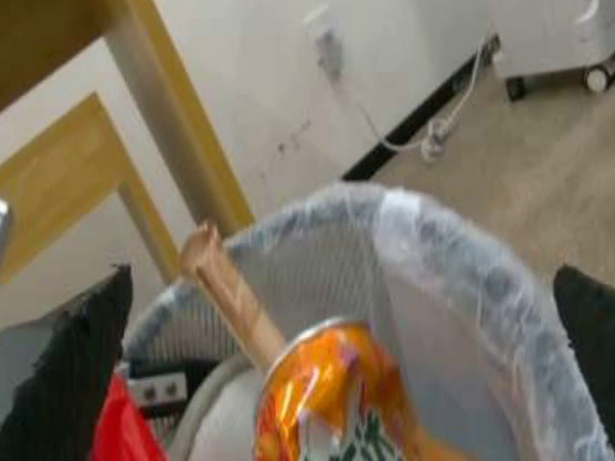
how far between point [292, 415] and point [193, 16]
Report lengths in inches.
About 53.1 in, straight-line.
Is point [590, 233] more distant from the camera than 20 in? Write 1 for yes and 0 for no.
1
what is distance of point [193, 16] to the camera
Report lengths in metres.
Somewhere near 1.387 m.
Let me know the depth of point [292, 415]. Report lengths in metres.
I'd say 0.145 m.
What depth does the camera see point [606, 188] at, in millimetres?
Around 892 mm.
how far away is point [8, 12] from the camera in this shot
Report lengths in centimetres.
Roughly 87.9 cm from the viewpoint.
